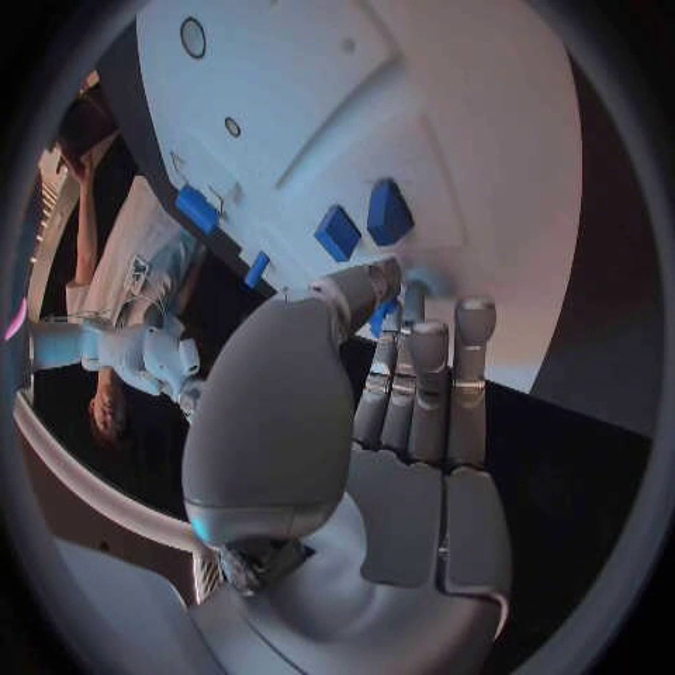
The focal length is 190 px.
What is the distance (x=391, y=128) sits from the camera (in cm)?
5.5

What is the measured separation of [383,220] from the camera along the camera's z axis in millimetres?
69

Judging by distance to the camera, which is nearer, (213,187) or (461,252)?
(461,252)

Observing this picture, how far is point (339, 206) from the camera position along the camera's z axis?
0.099 meters

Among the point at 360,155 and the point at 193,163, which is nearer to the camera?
the point at 360,155

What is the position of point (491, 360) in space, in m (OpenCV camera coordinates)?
(0.146, 0.019, 0.151)

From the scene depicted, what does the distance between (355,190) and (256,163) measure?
7.1cm

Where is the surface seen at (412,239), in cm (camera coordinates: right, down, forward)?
(3.8, -4.0, 9.1)

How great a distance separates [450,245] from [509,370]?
143mm

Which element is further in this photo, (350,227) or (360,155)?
(350,227)

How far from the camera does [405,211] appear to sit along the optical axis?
7.7cm

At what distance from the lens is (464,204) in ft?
0.213

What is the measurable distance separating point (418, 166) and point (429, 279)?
65 mm

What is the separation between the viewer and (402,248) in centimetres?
10.0

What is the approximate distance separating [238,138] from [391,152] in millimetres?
95

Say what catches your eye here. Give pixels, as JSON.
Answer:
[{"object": "board", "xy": [466, 127]}]

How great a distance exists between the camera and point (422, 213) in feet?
0.250

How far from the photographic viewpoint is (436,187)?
0.063 meters
